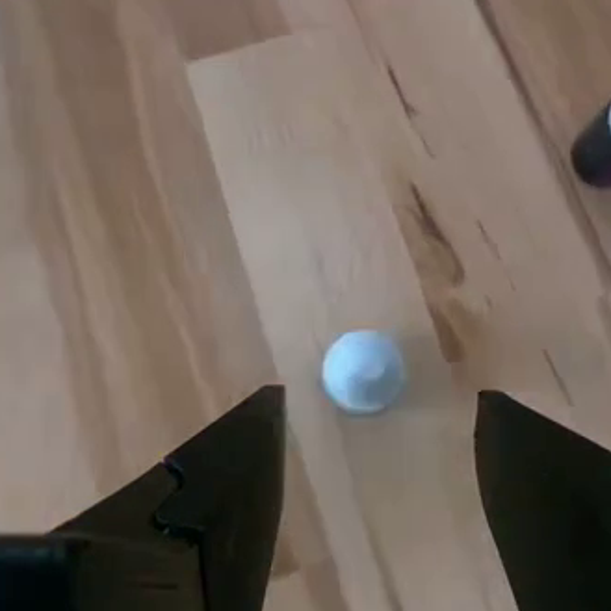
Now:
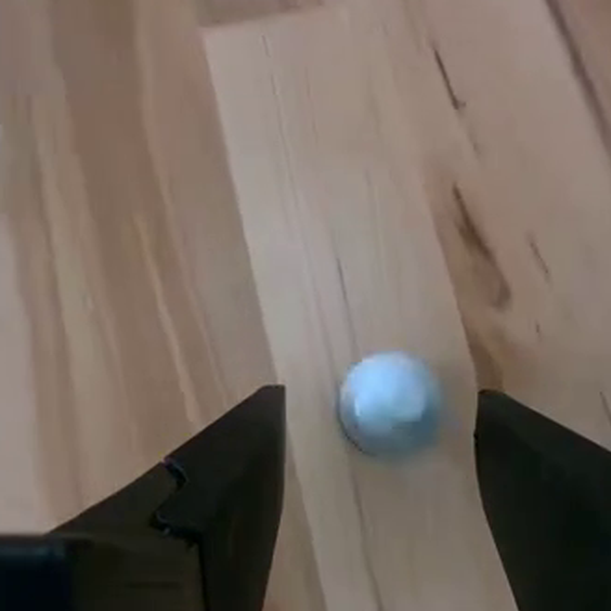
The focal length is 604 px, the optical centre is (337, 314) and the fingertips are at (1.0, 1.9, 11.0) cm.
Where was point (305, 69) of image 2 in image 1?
[278, 92]
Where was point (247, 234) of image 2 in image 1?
[239, 242]
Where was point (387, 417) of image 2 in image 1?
[365, 384]
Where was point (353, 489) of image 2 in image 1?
[343, 446]
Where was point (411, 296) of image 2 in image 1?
[380, 281]
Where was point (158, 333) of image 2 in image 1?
[172, 332]
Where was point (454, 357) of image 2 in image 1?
[419, 330]
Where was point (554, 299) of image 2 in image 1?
[501, 274]
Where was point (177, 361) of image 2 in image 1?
[189, 354]
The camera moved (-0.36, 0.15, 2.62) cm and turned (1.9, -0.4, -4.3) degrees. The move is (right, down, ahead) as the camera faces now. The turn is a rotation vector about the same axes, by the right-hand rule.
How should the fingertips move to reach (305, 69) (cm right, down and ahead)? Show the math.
In image 1: (278, 92)
Lens distortion: small
Corrected for the turn = (278, 92) rotated by (-1.9, 0.4, 4.3) degrees = (299, 111)
Shift in y = 111 - 69 = 42 px
Pixels from centre = 111 - 314 = -203 px
Depth = (focal length × move down - pixels from centre × move ahead) / shift = (604 × 0.15 - (-203) × 2.62) / 42 = (90.6 - (-531.86)) / 42 = 622.46 / 42 = 14.8 cm
Right of the camera = (x - centre x) × depth / focal length = (305 - 337) × 14.8 / 604 = -0.8 cm
Down from the camera = (y - centre y) × depth / focal length = (69 - 314) × 14.8 / 604 = -6.0 cm
From the fingertips = (right, down, depth) - fingertips = (-0.8, -6.0, 14.8) - (1.0, 1.9, 11.0) = (-1.8, -7.9, 3.8) cm
Would closing now pinch that exact spot? no
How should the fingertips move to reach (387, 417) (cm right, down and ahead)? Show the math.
In image 1: (365, 384)
Lens distortion: small
Corrected for the turn = (365, 384) rotated by (-1.9, 0.4, 4.3) degrees = (363, 406)
Shift in x = 363 - 387 = -24 px
Pixels from centre = 363 - 337 = 26 px
Depth = (focal length × move right - pixels from centre × move ahead) / shift = (604 × (-0.36) - 26 × 2.62) / (-24) = (-217.44 - 68.12) / (-24) = -285.56 / (-24) = 11.9 cm
Right of the camera = (x - centre x) × depth / focal length = (387 - 337) × 11.9 / 604 = 1.0 cm
Down from the camera = (y - centre y) × depth / focal length = (417 - 314) × 11.9 / 604 = 2.0 cm
From the fingertips = (right, down, depth) - fingertips = (1.0, 2.0, 11.9) - (1.0, 1.9, 11.0) = (0.0, 0.1, 0.9) cm
Would closing now pinch that exact spot? maybe
